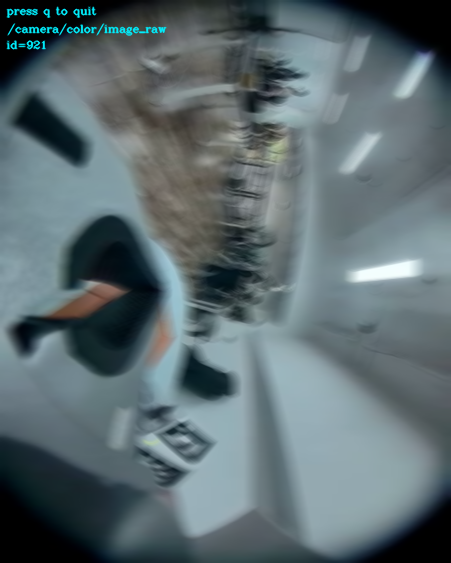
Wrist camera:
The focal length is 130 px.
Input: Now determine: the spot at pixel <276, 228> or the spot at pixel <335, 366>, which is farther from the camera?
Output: The spot at pixel <276, 228>
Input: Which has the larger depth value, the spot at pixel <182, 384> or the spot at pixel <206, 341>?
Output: The spot at pixel <206, 341>
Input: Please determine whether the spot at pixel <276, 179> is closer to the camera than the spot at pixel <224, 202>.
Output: Nope
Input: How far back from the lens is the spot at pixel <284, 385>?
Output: Approximately 1.06 m
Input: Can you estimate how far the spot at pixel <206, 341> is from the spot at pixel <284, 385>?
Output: Approximately 1.39 m
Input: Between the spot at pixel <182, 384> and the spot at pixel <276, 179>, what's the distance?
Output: Approximately 6.84 m
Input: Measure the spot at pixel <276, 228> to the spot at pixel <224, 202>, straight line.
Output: Approximately 2.41 m
